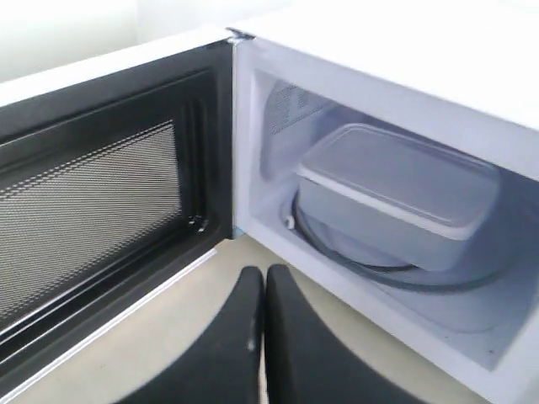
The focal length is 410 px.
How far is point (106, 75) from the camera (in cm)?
30.7
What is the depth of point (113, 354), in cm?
40.3
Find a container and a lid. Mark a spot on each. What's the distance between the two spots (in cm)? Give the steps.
Container: pixel (413, 198), depth: about 40.3 cm
Lid: pixel (436, 188), depth: about 41.6 cm
Offset in the image plane: about 2.9 cm
Depth offset = 41.6 - 40.3 = 1.3 cm
Straight-line distance = sqrt(offset in the image plane^2 + depth offset^2) = sqrt(2.9^2 + 1.3^2) = 3.2 cm
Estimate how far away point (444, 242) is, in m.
0.38
